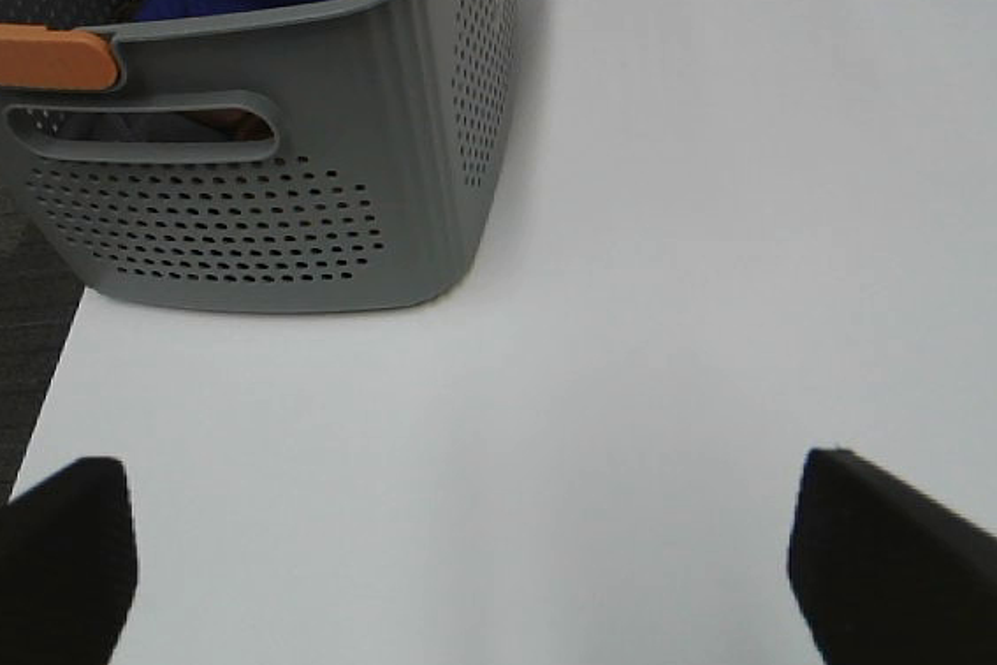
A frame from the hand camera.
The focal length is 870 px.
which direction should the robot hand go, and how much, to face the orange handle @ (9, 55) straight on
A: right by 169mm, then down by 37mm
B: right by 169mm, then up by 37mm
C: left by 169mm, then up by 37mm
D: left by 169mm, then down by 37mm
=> C
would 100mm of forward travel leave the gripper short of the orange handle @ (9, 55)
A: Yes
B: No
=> A
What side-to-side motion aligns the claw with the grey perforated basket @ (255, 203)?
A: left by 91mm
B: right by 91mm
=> A
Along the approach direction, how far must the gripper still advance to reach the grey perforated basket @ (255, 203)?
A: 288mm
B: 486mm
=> A
